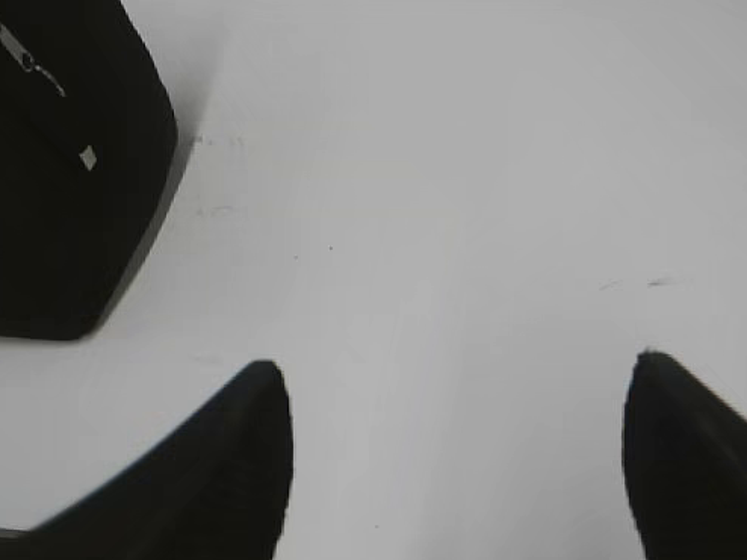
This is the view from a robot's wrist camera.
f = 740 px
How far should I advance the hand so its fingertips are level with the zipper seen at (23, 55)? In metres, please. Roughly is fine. 0.23
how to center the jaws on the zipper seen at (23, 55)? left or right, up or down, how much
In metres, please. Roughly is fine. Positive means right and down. -0.18, -0.02
